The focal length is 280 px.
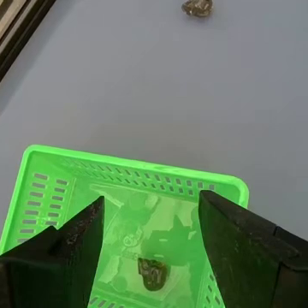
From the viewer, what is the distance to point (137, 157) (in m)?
0.237

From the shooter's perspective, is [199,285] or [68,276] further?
[199,285]

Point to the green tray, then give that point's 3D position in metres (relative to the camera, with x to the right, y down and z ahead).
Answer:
(37, 201), at (-0.090, 0.037, 0.204)

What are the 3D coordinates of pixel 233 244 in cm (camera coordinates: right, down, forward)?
(2.2, 2.6, 8.1)

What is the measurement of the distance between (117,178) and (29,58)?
0.578ft

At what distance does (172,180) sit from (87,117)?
11.4 cm

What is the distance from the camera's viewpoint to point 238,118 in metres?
0.228

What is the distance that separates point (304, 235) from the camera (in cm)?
20.1

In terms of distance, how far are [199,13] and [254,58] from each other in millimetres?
62

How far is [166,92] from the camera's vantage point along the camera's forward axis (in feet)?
0.804

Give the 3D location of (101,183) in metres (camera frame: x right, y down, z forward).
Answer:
(-0.046, 0.025, 0.235)

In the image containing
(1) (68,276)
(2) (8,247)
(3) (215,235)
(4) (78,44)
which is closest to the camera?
(1) (68,276)

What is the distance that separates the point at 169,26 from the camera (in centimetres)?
26.0

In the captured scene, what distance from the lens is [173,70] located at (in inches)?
9.80

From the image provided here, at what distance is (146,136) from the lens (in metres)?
0.239

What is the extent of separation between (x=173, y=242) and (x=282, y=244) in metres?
0.154

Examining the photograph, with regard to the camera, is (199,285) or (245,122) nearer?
(199,285)

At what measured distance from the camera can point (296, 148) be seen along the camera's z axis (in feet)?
0.707
